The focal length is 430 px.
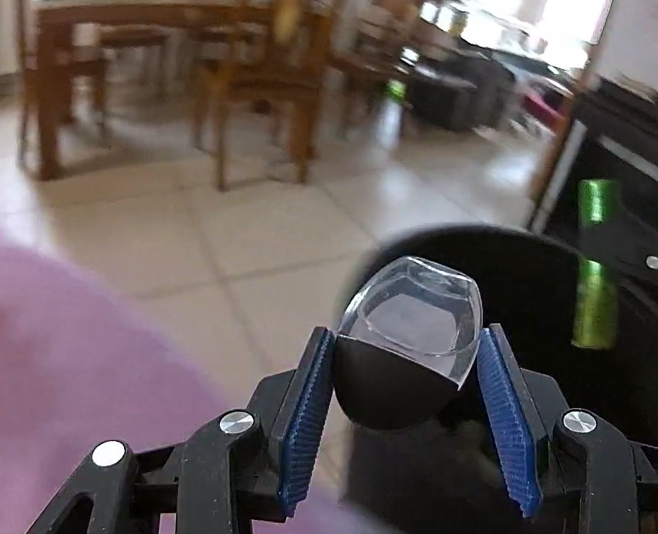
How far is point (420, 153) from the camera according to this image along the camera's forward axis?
2.52 meters

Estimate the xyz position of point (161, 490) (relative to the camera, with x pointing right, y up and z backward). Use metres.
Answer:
(-0.032, -0.041, -0.069)

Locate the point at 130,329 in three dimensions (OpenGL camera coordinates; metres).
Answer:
(-0.112, -0.036, -0.224)

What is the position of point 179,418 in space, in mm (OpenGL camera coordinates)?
(-72, -71, -188)

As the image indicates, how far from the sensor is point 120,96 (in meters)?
2.47

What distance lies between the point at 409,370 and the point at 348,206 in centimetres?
177.0

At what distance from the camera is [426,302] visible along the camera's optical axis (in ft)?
0.43

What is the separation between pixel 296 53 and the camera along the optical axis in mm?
1630

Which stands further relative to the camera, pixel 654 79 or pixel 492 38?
pixel 492 38

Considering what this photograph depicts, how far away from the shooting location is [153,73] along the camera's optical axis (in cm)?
268.9

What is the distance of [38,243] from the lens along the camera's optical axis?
130.1cm

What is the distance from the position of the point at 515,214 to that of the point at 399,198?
0.64 metres

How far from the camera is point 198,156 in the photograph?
198.5 centimetres

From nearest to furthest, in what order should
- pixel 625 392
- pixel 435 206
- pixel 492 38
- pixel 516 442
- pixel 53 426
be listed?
pixel 516 442 < pixel 53 426 < pixel 625 392 < pixel 435 206 < pixel 492 38

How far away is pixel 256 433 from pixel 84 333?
182 mm

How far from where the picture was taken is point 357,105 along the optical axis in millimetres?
2959

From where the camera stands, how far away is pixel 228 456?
0.07m

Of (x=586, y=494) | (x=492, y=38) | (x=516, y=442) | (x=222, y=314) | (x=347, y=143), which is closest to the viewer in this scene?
(x=586, y=494)

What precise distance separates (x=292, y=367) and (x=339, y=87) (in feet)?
8.11

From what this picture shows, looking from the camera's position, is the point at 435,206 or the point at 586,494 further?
the point at 435,206

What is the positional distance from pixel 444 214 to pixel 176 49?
216.8 centimetres

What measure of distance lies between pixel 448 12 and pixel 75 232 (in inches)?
108.82

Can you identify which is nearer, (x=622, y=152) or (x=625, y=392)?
(x=625, y=392)
